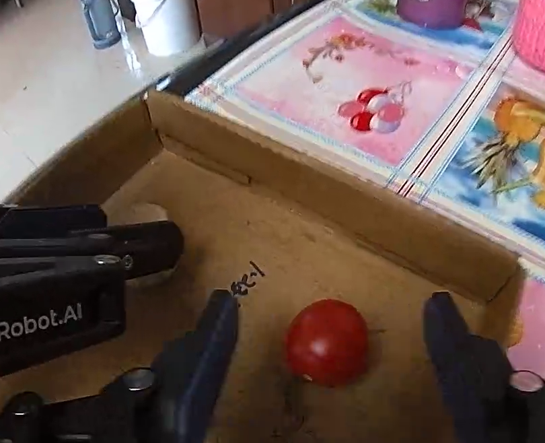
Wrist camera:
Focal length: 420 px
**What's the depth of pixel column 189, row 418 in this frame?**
Maybe 0.075m.

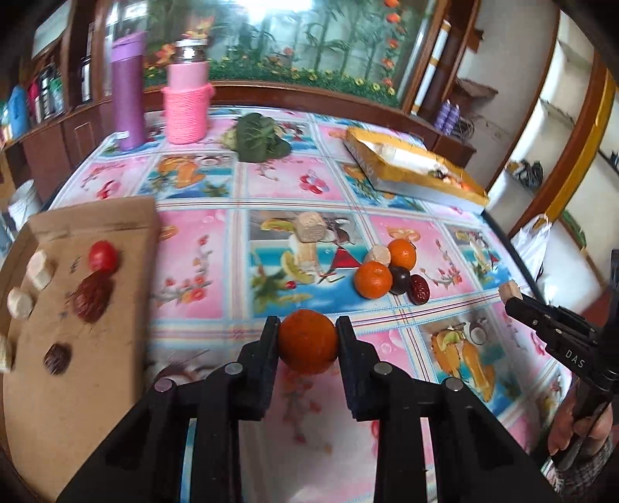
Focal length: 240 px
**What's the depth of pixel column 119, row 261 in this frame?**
Maybe 0.168m.

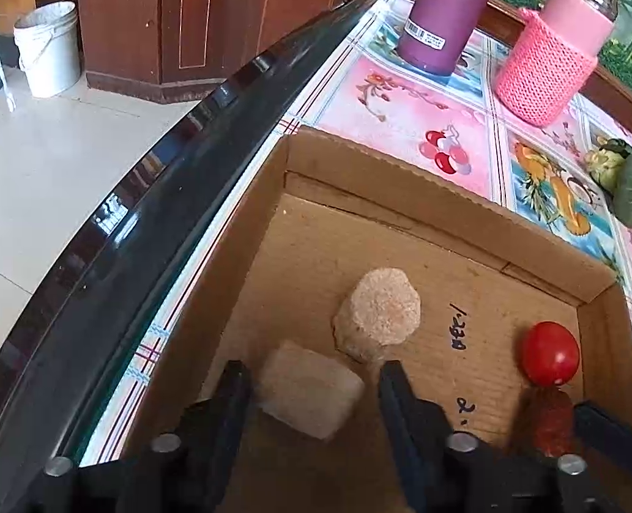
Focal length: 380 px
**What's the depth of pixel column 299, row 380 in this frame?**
Maybe 0.107m.

